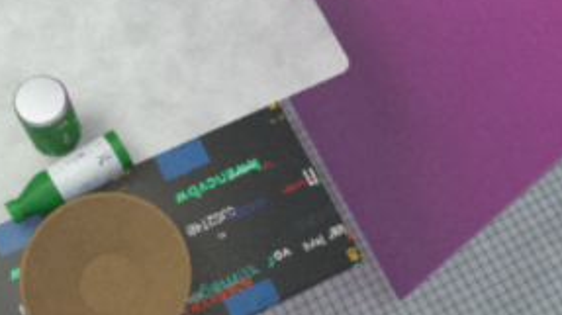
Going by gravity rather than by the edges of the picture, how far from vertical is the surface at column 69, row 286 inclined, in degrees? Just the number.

54

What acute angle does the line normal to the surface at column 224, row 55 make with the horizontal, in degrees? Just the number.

90

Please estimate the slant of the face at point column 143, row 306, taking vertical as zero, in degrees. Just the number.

53

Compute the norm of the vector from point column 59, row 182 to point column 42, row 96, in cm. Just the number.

11

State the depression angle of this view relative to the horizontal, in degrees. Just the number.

72

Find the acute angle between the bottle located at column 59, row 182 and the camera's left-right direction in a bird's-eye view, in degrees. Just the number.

34

